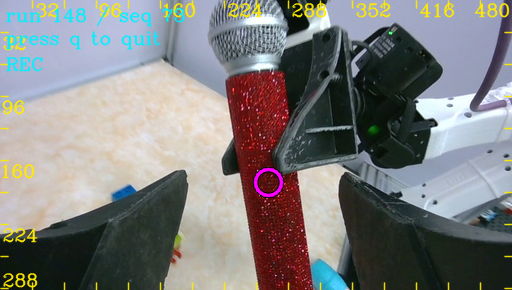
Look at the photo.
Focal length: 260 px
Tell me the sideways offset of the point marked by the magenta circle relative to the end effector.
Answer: right 0.005 metres
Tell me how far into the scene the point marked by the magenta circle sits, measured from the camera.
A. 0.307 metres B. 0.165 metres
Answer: B.
